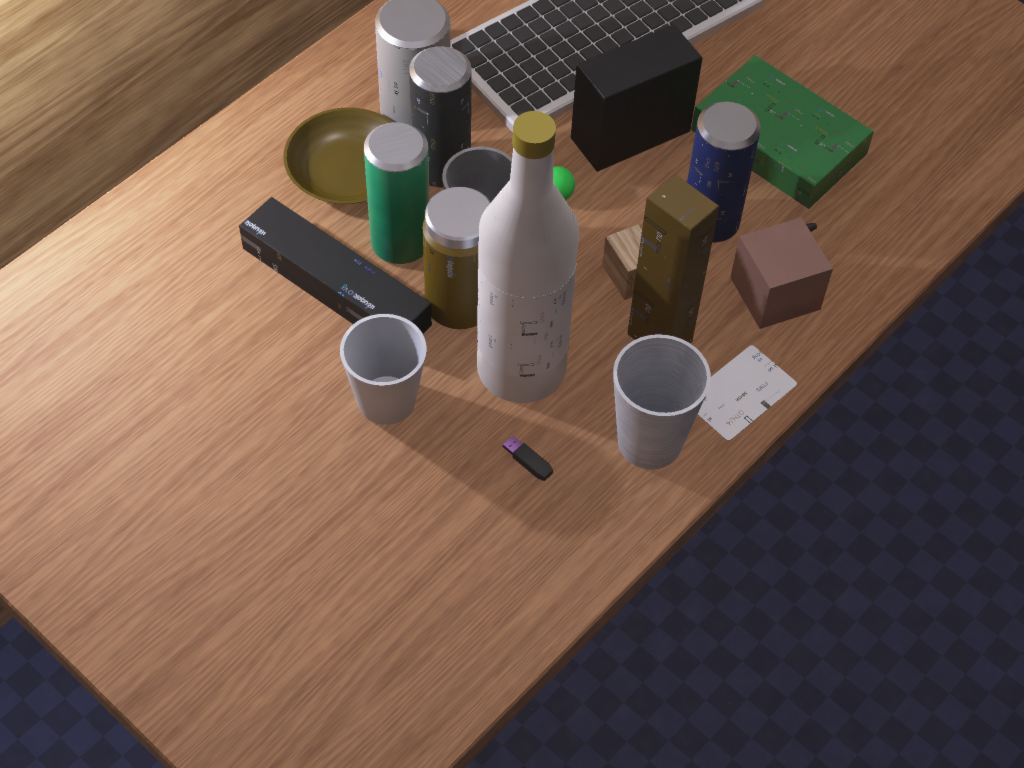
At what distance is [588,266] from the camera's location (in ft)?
4.954

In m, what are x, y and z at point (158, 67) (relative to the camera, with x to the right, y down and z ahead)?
(-0.370, -0.331, 1.789)

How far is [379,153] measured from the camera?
1400mm

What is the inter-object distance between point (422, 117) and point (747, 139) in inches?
11.04

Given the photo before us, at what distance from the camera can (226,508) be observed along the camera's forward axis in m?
1.369

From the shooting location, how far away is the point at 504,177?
1.468 metres

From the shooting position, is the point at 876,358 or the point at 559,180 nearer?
the point at 559,180

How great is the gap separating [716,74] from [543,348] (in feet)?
1.373

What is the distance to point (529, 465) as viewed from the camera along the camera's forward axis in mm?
1388

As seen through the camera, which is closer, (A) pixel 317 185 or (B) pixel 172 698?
(B) pixel 172 698

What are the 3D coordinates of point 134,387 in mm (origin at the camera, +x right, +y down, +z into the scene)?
(-316, 3, 1429)

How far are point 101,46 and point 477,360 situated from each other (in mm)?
560

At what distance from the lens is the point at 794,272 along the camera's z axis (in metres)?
1.438

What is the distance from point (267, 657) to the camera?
1.300m

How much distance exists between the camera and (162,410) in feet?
4.651

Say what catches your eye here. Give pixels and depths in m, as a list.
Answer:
- cup (384, 360): 1.422 m
- box (328, 267): 1.459 m

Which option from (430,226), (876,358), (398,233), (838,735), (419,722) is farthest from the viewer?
(876,358)

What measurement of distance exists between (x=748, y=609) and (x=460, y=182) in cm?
99.5
